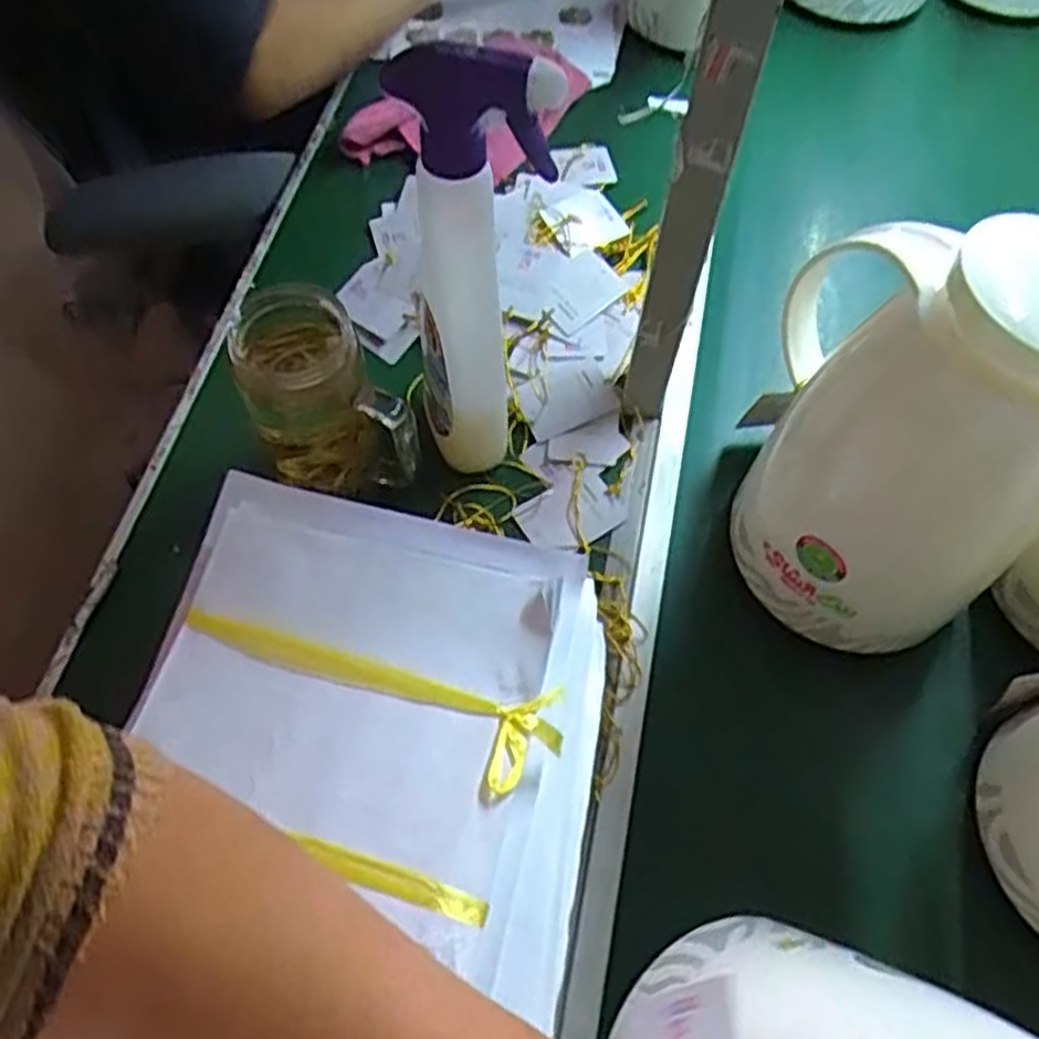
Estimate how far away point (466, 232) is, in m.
0.467
